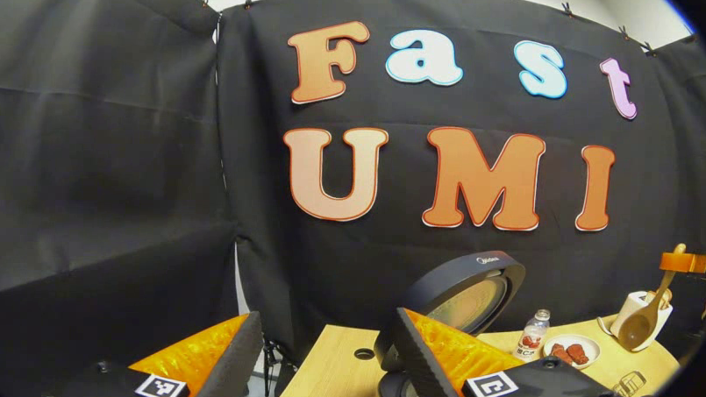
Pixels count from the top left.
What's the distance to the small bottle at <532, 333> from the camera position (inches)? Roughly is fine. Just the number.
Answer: 19
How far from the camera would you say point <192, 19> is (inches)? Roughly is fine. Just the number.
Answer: 27
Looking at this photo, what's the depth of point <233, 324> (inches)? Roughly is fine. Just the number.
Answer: 5
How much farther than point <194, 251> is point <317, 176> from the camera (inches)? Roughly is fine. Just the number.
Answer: 6
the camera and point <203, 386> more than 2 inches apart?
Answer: Yes
